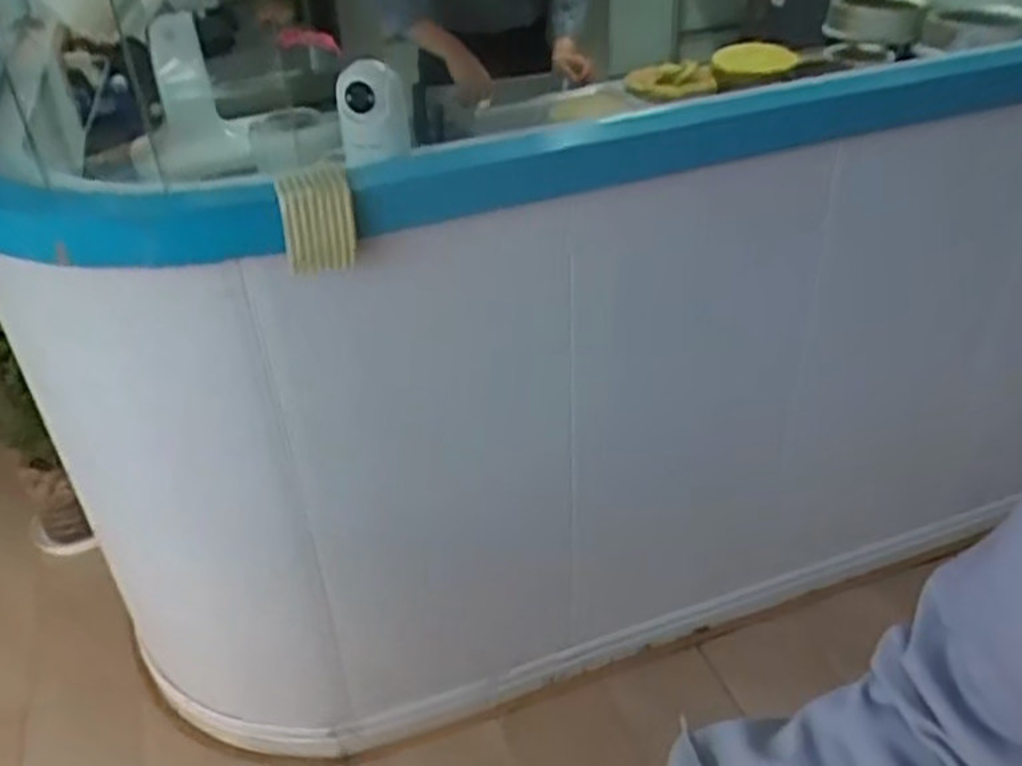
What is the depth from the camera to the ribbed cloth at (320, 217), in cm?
102.0
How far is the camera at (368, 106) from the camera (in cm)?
107.0
